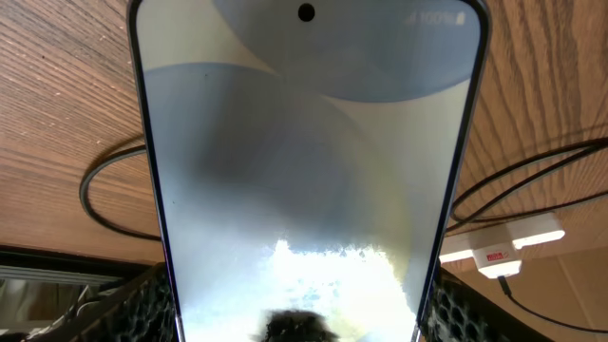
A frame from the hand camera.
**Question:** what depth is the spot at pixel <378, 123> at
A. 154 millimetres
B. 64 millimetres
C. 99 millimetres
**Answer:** B. 64 millimetres

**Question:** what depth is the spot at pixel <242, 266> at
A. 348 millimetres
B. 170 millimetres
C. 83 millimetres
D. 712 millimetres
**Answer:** C. 83 millimetres

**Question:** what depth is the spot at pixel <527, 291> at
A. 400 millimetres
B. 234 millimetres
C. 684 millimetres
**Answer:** C. 684 millimetres

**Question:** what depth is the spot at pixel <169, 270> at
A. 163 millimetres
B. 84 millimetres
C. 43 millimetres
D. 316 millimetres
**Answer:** B. 84 millimetres

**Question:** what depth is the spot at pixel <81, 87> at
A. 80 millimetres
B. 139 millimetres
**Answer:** B. 139 millimetres

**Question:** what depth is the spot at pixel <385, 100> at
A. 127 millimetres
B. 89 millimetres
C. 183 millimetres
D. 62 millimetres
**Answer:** D. 62 millimetres

